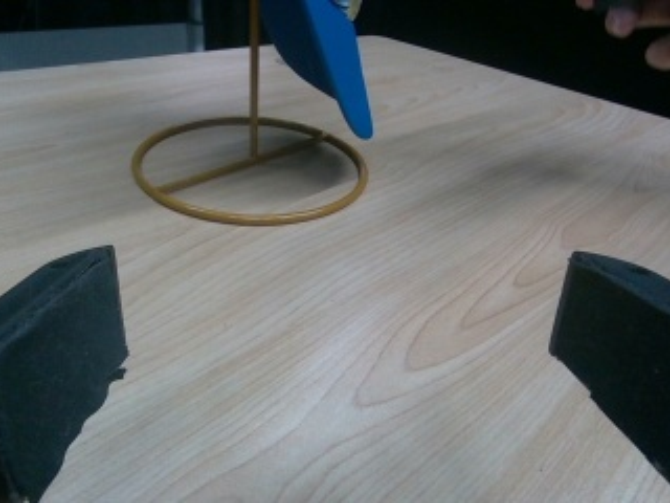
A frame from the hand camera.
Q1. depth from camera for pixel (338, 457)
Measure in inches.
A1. approximately 5.8in

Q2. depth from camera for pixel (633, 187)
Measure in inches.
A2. approximately 14.2in

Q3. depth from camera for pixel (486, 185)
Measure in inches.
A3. approximately 13.1in

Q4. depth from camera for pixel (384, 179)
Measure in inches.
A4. approximately 12.6in

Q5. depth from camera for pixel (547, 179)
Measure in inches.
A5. approximately 14.0in

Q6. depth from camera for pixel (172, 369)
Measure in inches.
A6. approximately 6.6in

